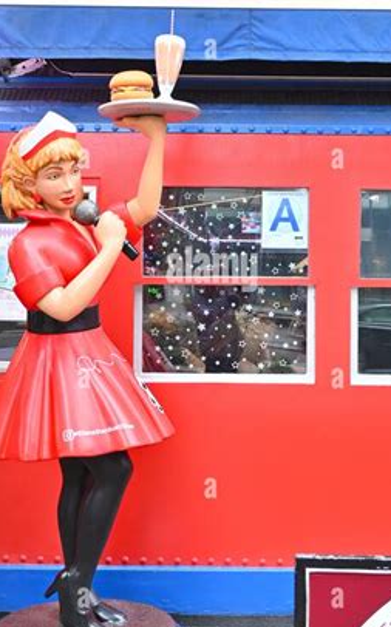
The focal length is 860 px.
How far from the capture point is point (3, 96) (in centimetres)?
493

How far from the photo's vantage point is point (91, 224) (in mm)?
3855

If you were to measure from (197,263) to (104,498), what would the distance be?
1487mm

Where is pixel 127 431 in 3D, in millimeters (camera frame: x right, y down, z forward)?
(-295, 514, 3751)

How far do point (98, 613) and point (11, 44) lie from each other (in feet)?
9.66

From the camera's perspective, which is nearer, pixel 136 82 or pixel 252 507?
pixel 136 82

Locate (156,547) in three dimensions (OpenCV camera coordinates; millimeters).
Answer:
(-211, 1284, 4731)

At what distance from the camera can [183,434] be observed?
473 centimetres

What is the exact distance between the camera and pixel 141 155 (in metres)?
4.79

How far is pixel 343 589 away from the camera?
2.99 metres

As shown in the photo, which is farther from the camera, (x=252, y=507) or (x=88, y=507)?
(x=252, y=507)

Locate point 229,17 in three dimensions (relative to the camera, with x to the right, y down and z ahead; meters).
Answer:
(0.18, -1.58, 4.59)

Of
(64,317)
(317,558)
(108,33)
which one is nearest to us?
(317,558)

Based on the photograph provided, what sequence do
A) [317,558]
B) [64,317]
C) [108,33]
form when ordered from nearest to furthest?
[317,558]
[64,317]
[108,33]

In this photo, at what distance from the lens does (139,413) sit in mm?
3834

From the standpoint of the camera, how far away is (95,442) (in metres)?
3.67

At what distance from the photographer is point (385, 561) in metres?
2.98

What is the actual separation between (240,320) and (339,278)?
1.95 ft

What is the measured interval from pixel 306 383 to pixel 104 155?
1.69 m

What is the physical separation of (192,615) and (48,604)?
0.86 metres

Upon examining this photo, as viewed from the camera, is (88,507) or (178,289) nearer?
(88,507)

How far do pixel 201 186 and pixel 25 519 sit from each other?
2.08 meters

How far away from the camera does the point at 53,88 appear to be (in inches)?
195
